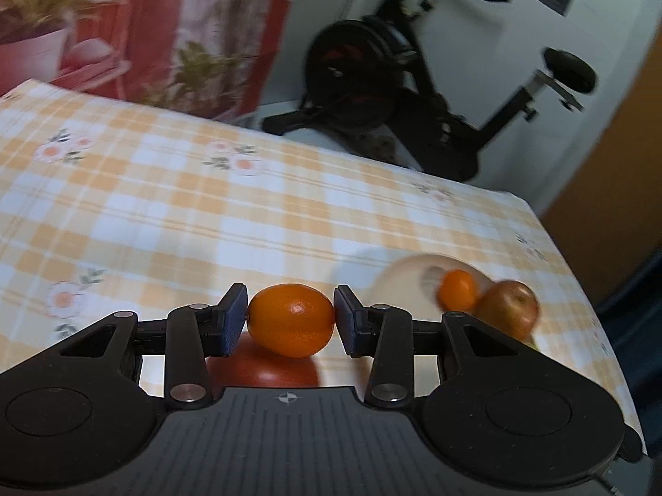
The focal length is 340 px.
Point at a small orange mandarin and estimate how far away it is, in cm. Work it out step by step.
Position in the image: (289, 317)
Opposite edges: (290, 283), (290, 357)
Size in the image = 357 - 283 = 74 px
Real size ≈ 3.2 cm
Depth = focal length * real size / size in the image = 340 * 3.2 / 74 = 14.7 cm
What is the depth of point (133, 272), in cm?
23.1
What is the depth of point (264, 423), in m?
0.05
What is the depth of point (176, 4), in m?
0.56
